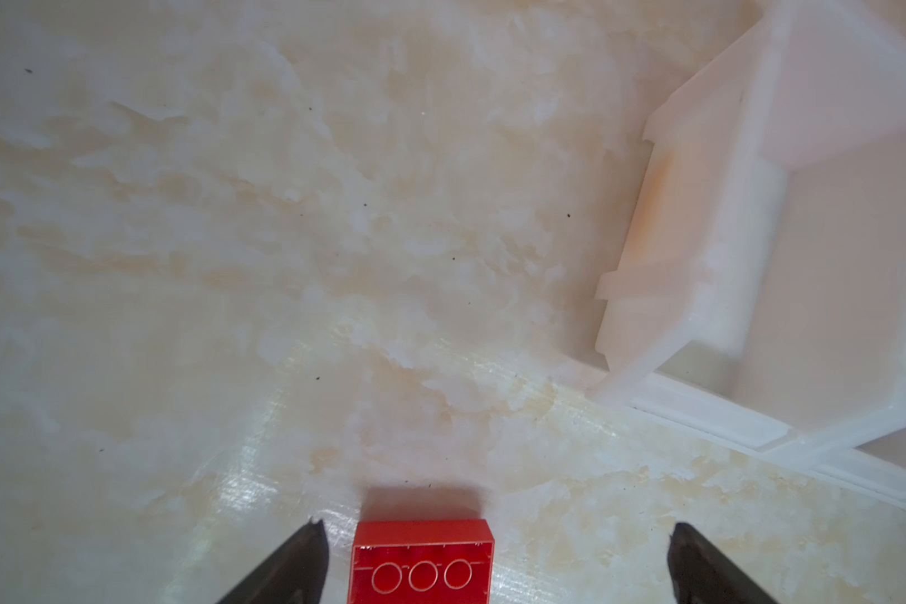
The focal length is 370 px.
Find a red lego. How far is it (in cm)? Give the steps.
Pixel: (421, 565)
Opposite edges: (350, 571), (491, 568)
Size in the image = √((491 - 350)² + (571 - 568)²) = 141 px
True size ≈ 6.4 cm
Distance = focal length × true size / size in the image = 370 × 6.4 / 141 = 16.8 cm
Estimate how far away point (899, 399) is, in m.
0.165
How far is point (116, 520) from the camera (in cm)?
16.0
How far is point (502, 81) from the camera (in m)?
0.197
